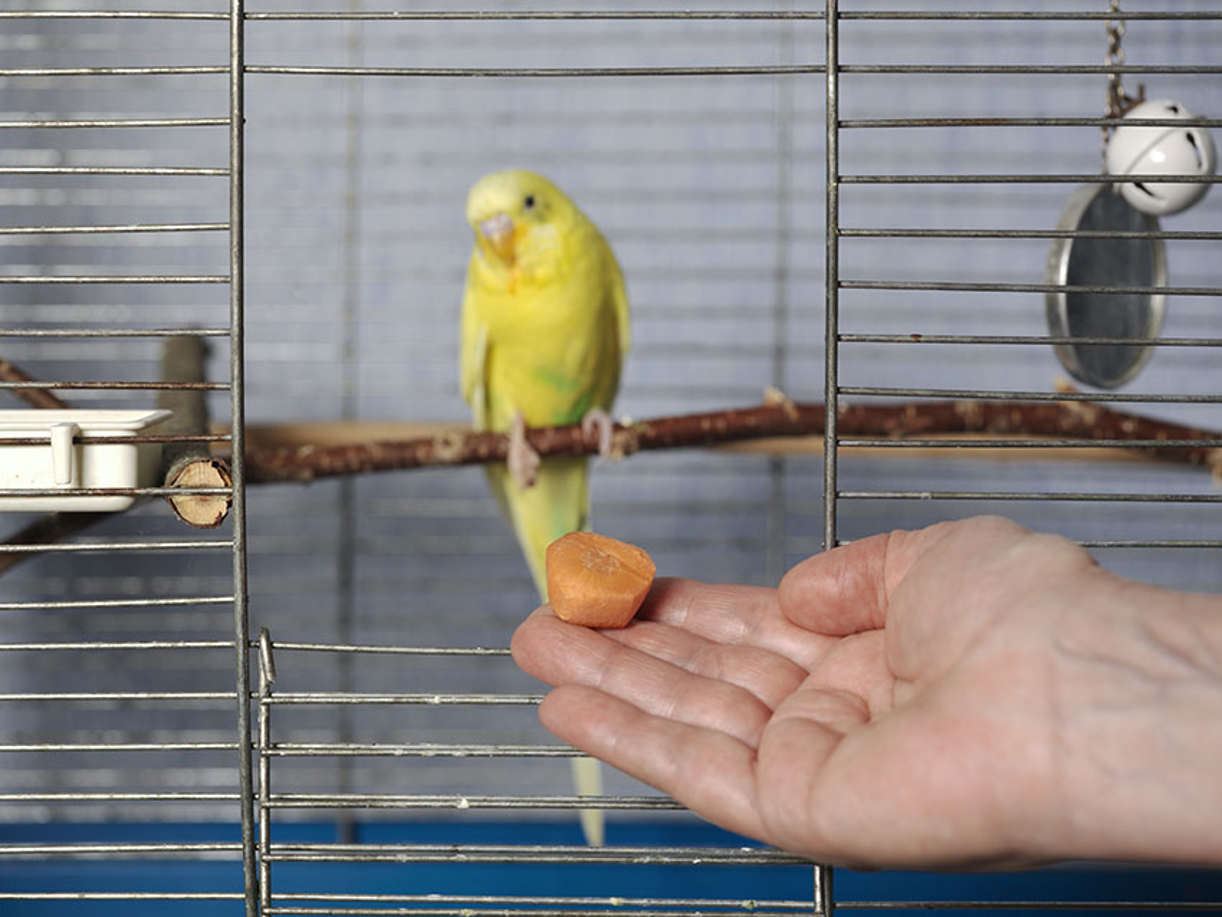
width across the hanging toy at pixel x=1160, y=157: 3 cm
spatial distance the hanging toy at pixel x=1160, y=157 to the carrot slice at pixel x=597, y=579: 22 cm
the carrot slice at pixel x=597, y=579 depth estimate: 41 cm
